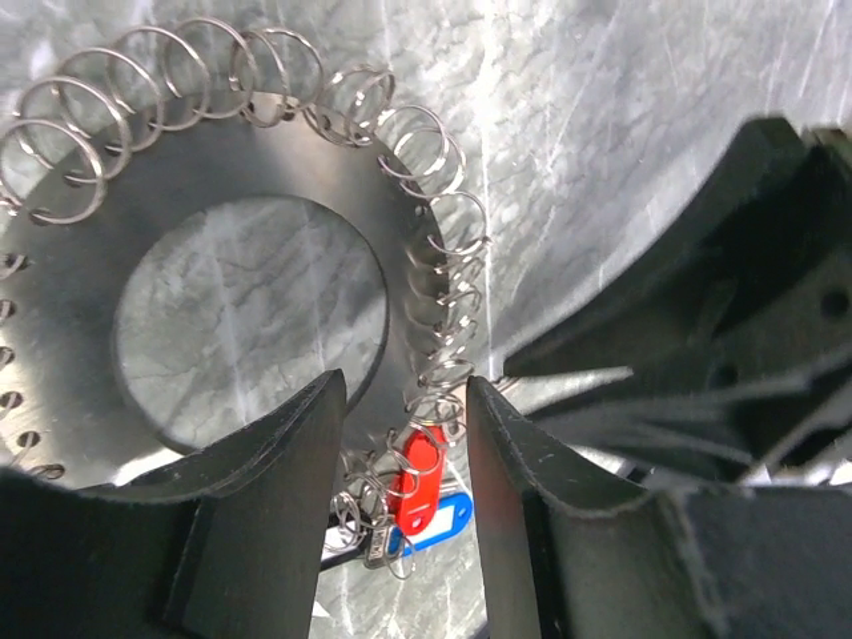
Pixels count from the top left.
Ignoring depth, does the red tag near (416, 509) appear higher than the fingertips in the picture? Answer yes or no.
no
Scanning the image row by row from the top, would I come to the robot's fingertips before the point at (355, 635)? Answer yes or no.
yes
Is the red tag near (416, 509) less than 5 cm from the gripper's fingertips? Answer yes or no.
no
